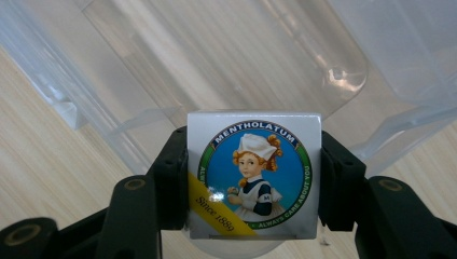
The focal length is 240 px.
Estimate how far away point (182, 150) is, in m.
0.081
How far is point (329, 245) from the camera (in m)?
0.236
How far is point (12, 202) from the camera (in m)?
0.230
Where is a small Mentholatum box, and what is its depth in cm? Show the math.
Location: (254, 148)
Endpoints: (189, 175), (319, 175)
Size in pixels = 319 - 189 = 130 px
Physical size ≈ 4.5 cm
Distance = focal length * physical size / size in pixels = 240 * 4.5 / 130 = 8.3 cm
